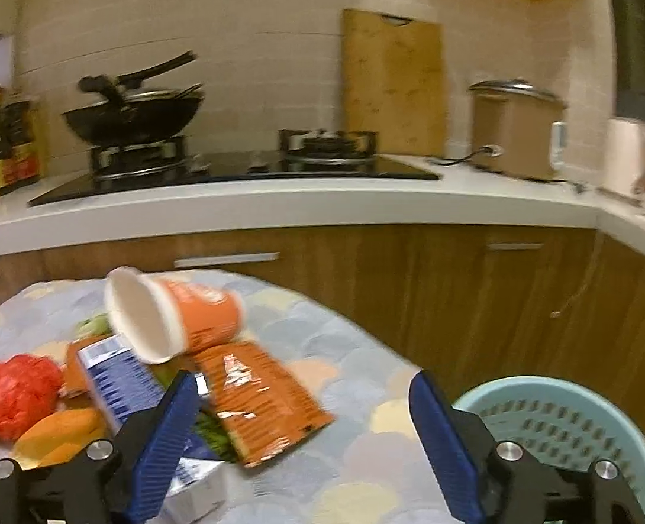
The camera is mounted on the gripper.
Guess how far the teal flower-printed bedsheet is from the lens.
Can't see any teal flower-printed bedsheet.
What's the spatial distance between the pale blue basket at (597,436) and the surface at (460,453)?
42.1 cm.
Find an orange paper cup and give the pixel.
(176,318)
